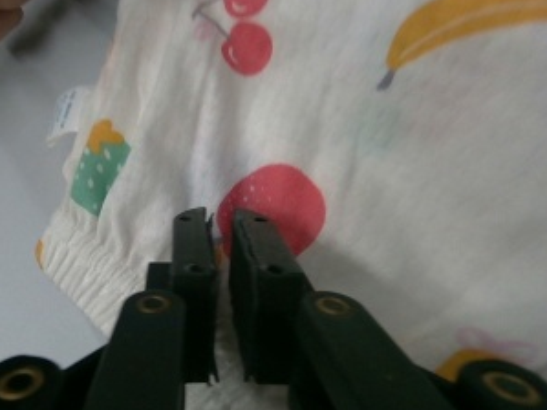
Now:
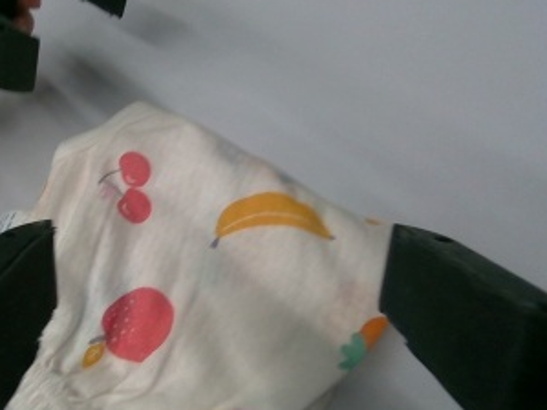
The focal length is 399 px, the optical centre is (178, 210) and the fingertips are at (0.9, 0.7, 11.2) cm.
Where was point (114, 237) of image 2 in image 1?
[221, 95]
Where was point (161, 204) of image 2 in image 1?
[289, 37]
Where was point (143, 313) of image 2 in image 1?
[274, 203]
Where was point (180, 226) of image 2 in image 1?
[319, 67]
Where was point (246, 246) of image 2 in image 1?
[448, 73]
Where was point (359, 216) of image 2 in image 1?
out of view
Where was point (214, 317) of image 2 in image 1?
[391, 196]
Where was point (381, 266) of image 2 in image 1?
out of view
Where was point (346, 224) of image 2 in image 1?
out of view
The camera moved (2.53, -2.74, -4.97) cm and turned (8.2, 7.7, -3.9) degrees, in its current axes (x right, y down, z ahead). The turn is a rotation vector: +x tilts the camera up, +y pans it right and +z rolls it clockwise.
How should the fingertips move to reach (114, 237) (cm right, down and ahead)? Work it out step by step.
Match in image 1: (221, 95)
Lens distortion: small
With the camera's turn undone = (221, 95) rotated by (-8.2, -7.7, 3.9) degrees = (172, 157)
Parallax in y = 157 − 237 = -80 px
Pixels from centre = 157 − 210 = -53 px
Depth = (focal length × move down − pixels from centre × move ahead) / parallax = (399 × (-2.74) − (-53) × (-4.97)) / (-80) = (-1093.26 − 263.41) / (-80) = -1356.67 / (-80) = 17.0 cm
Right of the camera = (x − centre x) × depth / focal length = (114 − 178) × 17.0 / 399 = -2.7 cm
Down from the camera = (y − centre y) × depth / focal length = (237 − 210) × 17.0 / 399 = 1.2 cm
Offset = (right, down, depth) − fingertips = (-2.7, 1.2, 17.0) − (0.9, 0.7, 11.2) = (-3.6, 0.5, 5.8) cm
Between the fingers? no
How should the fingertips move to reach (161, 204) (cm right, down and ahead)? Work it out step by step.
Match in image 1: (289, 37)
Lens distortion: small
With the camera's turn undone = (289, 37) rotated by (-8.2, -7.7, 3.9) degrees = (238, 111)
Parallax in y = 111 − 204 = -93 px
Pixels from centre = 111 − 210 = -99 px
Depth = (focal length × move down − pixels from centre × move ahead) / parallax = (399 × (-2.74) − (-99) × (-4.97)) / (-93) = (-1093.26 − 492.03) / (-93) = -1585.29 / (-93) = 17.0 cm
Right of the camera = (x − centre x) × depth / focal length = (161 − 178) × 17.0 / 399 = -0.7 cm
Down from the camera = (y − centre y) × depth / focal length = (204 − 210) × 17.0 / 399 = -0.3 cm
Offset = (right, down, depth) − fingertips = (-0.7, -0.3, 17.0) − (0.9, 0.7, 11.2) = (-1.6, -1.0, 5.8) cm
Between the fingers? no
